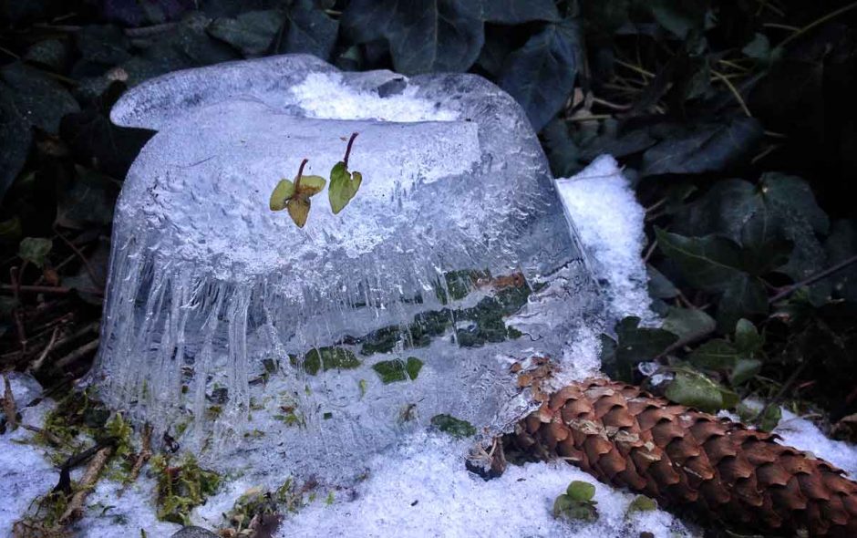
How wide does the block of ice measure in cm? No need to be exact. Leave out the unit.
17
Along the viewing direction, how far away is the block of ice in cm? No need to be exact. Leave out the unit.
37
